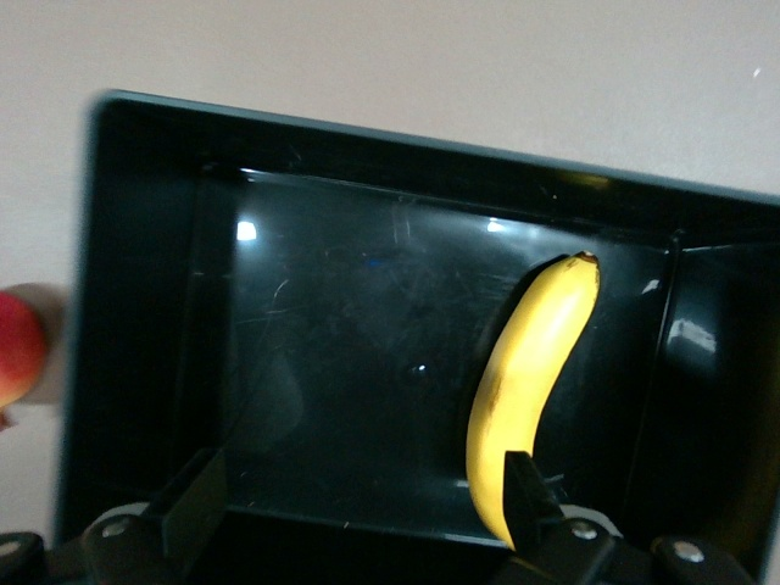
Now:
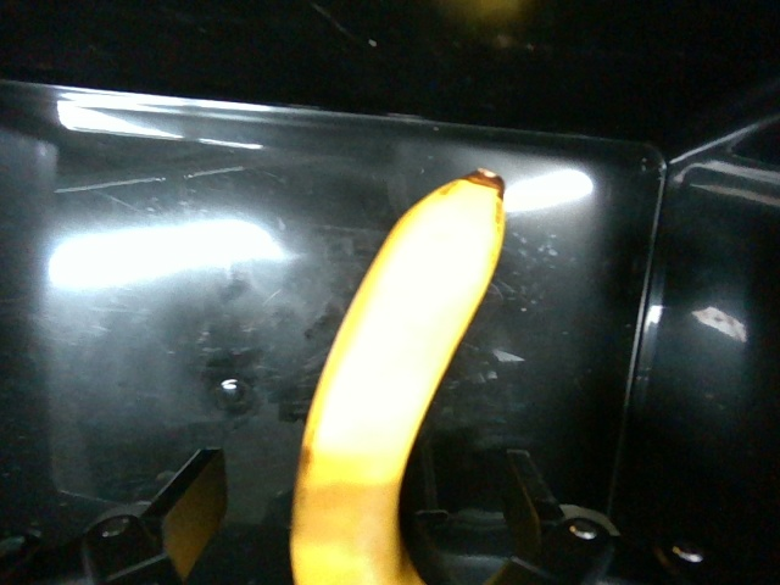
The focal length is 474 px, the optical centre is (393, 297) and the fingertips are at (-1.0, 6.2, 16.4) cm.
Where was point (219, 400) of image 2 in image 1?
[410, 378]
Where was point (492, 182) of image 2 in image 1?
[592, 259]
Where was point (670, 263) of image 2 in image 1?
[680, 304]
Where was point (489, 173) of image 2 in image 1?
[588, 253]
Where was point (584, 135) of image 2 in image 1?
[637, 230]
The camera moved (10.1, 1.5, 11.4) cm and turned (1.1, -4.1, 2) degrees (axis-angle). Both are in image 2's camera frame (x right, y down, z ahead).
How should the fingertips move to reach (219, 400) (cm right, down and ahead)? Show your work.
In image 1: (410, 378)
Lens distortion: small
Without the rotation = (410, 378) rotated by (-1.1, 4.1, -2) degrees = (447, 387)
Shift in x = 447 - 219 = 228 px
Pixels from centre = 447 - 393 = 54 px
Depth = (focal length × move right - pixels from centre × move ahead) / shift = (474 × 10.1 - 54 × 11.4) / 228 = (4787.4 - 615.6) / 228 = 4171.8 / 228 = 18.3 cm
Right of the camera = (x - centre x) × depth / focal length = (219 - 393) × 18.3 / 474 = -6.7 cm
Down from the camera = (y - centre y) × depth / focal length = (400 - 297) × 18.3 / 474 = 4.0 cm
Offset = (right, down, depth) - fingertips = (-6.7, 4.0, 18.3) - (-1.0, 6.2, 16.4) = (-5.7, -2.2, 1.9) cm
Would closing now pinch that exact spot? no
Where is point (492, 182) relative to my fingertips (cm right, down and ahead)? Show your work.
In image 1: (592, 259)
Lens distortion: small
Without the rotation = (592, 259) rotated by (-1.1, 4.1, -2) degrees = (631, 259)
Shift in x = 631 - 492 = 139 px
Pixels from centre = 631 - 393 = 238 px
Depth = (focal length × move right - pixels from centre × move ahead) / shift = (474 × 10.1 - 238 × 11.4) / 139 = (4787.4 - 2713.2) / 139 = 2074.2 / 139 = 14.9 cm
Right of the camera = (x - centre x) × depth / focal length = (492 - 393) × 14.9 / 474 = 3.1 cm
Down from the camera = (y - centre y) × depth / focal length = (182 - 297) × 14.9 / 474 = -3.6 cm
Offset = (right, down, depth) - fingertips = (3.1, -3.6, 14.9) - (-1.0, 6.2, 16.4) = (4.1, -9.8, -1.5) cm
Would closing now pinch that exact spot? no
